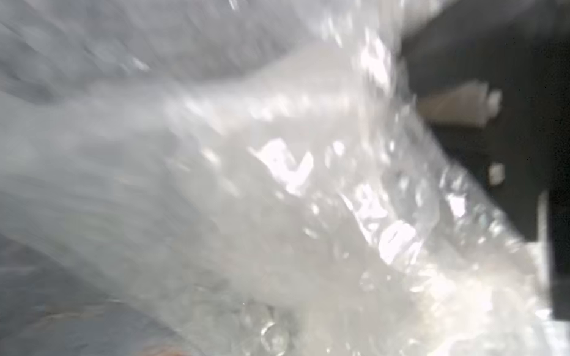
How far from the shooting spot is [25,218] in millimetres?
138

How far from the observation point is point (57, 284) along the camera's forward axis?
0.139 m

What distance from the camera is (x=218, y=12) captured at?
0.619 feet

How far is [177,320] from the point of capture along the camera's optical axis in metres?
0.156

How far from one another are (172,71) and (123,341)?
0.301 feet

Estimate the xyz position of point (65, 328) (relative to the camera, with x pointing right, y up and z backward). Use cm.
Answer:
(-6.3, -4.2, -13.8)

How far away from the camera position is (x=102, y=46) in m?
0.158

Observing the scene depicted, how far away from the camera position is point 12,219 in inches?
5.36

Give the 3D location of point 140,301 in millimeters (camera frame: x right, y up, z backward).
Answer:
(-46, -39, -151)

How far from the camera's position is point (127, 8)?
16.6 centimetres

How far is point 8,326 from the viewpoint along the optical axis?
131 mm

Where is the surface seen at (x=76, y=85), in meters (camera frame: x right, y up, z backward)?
(-0.065, 0.027, -0.152)

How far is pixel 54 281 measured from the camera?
0.139 metres
